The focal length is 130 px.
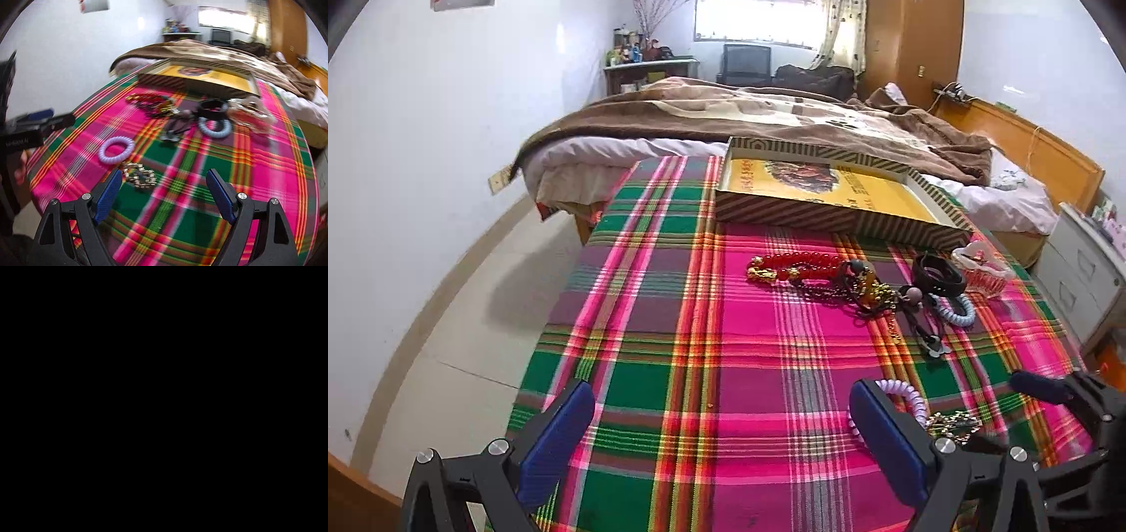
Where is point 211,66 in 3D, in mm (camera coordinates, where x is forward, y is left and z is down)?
(393, -179, -265)

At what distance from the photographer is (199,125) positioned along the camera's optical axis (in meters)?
0.191

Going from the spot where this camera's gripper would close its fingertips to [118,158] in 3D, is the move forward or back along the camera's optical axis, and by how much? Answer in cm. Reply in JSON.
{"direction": "forward", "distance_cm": 2.0}

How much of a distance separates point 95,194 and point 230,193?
9.3cm

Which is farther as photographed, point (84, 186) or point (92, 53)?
point (92, 53)

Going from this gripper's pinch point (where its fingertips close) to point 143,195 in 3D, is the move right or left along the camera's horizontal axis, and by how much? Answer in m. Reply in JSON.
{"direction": "left", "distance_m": 0.022}

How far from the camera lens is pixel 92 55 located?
104.6 cm

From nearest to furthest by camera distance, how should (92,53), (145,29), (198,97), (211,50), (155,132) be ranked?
(155,132) → (198,97) → (211,50) → (92,53) → (145,29)

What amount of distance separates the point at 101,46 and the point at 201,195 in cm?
168.6

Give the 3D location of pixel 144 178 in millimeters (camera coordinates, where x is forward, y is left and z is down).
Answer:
(138, 21, 47)

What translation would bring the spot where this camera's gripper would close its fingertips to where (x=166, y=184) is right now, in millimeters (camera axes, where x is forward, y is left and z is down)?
(3, -2, 16)

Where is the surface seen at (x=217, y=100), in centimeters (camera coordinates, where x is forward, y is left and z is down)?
(21.6, -10.3, -7.0)

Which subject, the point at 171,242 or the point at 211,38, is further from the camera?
the point at 211,38

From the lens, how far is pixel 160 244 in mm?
86

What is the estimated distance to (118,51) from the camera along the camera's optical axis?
132.6 centimetres

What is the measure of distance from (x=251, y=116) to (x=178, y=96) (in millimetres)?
157

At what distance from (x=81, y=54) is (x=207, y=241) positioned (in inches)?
62.28

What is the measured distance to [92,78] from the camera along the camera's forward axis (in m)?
1.188

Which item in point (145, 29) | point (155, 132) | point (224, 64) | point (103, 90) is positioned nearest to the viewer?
point (155, 132)

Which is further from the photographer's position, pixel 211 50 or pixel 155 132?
pixel 211 50

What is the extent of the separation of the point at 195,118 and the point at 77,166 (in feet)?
0.675

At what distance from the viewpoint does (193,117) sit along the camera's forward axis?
0.207m

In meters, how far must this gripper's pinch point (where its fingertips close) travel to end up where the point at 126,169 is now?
0.050

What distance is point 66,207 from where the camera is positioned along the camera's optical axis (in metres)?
0.055

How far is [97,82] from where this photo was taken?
1.268 meters

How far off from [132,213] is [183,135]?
0.408 ft

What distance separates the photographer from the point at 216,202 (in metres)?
0.084
